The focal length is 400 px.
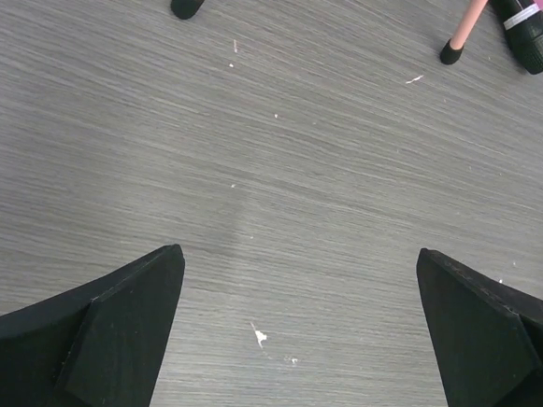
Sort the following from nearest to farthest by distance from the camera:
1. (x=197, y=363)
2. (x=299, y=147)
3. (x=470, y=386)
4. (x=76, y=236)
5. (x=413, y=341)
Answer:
(x=470, y=386)
(x=76, y=236)
(x=197, y=363)
(x=299, y=147)
(x=413, y=341)

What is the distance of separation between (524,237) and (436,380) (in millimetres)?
194

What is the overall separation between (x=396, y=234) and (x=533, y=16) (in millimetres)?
288

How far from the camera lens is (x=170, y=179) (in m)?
0.323

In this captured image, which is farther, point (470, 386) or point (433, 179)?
point (433, 179)

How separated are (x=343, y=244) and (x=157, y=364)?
259 mm

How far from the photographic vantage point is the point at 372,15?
39.1 cm

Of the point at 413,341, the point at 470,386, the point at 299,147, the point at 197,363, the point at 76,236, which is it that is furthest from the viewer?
the point at 413,341

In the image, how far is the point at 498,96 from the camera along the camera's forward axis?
1.443 ft

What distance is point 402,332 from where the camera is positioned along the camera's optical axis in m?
0.382

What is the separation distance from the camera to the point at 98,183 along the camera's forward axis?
30.8 cm

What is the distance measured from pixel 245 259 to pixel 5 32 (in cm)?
23.6

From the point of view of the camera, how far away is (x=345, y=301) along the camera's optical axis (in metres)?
0.365

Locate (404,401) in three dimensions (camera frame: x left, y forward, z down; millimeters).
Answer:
(-129, 378, 192)

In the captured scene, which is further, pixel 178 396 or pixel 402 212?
pixel 402 212

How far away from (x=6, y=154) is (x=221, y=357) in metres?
0.215

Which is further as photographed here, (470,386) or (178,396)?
(178,396)

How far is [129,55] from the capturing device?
319 mm

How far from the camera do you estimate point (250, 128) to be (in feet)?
1.134

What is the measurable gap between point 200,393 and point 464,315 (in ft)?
0.893

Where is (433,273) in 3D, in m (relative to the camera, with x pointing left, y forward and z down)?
(-0.053, 0.127, 0.023)

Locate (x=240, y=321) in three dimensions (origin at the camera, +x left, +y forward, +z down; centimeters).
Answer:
(2.4, 33.4, 9.7)

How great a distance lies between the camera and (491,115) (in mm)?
434
